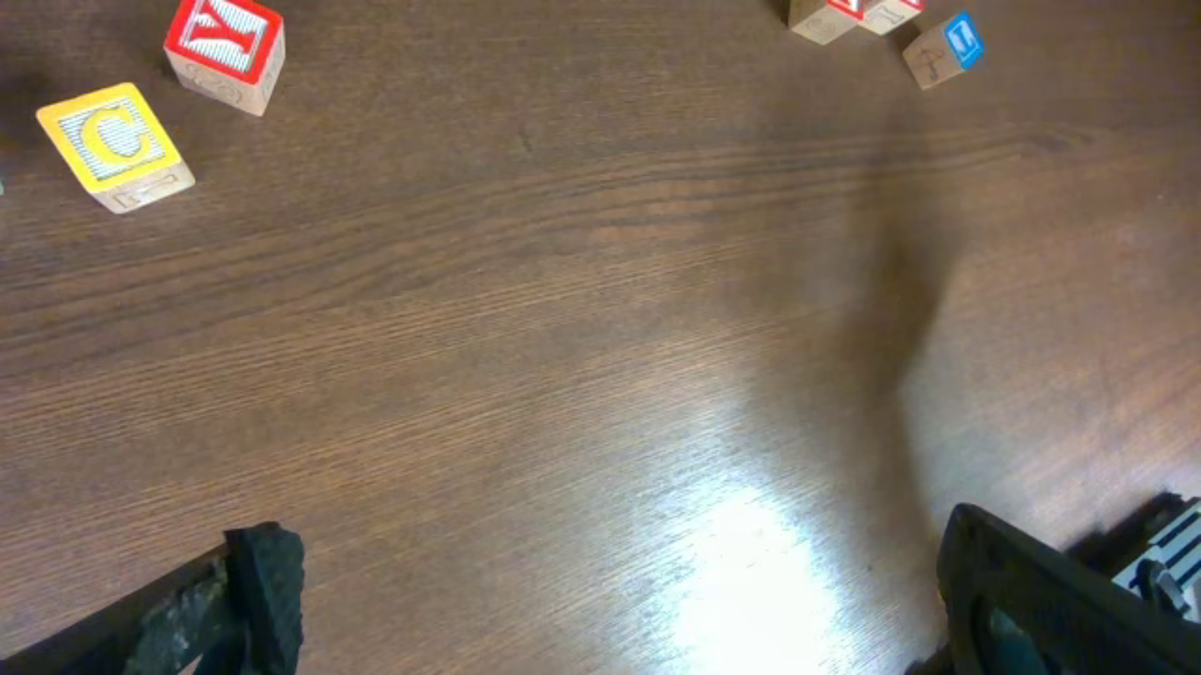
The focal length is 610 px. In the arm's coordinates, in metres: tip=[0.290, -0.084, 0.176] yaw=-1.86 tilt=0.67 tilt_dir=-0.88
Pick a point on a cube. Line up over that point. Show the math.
Cube: pixel (106, 132)
Going straight down, the gripper lands at: (421, 446)
Offset right in the picture ≈ -0.112 m
Offset up in the picture ≈ 0.110 m
Picture right, in the arm's axes = (cos(yaw), sin(yaw)) = (cos(-1.86), sin(-1.86)) = (-0.285, -0.958)
Picture up, in the arm's axes = (-sin(yaw), cos(yaw)) = (0.958, -0.285)
Move = offset right × picture right + offset up × picture up = -0.112 × (-0.285, -0.958) + 0.110 × (0.958, -0.285) = (0.137, 0.076) m
Target = tip + move = (0.290, -0.084) + (0.137, 0.076) = (0.427, -0.008) m
Length of the move = √(0.137² + 0.076²) = 0.157 m
Lined up to begin with (within 0.02 m)? 0.157 ≥ 0.02, so no
